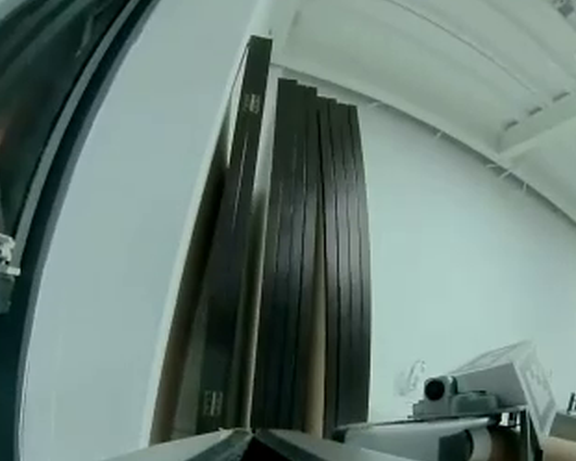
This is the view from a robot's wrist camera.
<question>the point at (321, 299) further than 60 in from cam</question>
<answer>No.</answer>
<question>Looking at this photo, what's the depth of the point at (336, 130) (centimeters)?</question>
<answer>The camera is 80.8 cm from the point at (336, 130).</answer>
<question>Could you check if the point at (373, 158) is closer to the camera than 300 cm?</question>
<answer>Yes.</answer>
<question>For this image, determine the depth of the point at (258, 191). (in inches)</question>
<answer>I'd estimate 26.4 in.</answer>
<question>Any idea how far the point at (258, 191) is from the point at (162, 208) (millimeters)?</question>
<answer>Close to 254 mm.</answer>
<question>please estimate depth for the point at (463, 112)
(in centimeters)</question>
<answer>Its depth is about 200.8 cm.</answer>
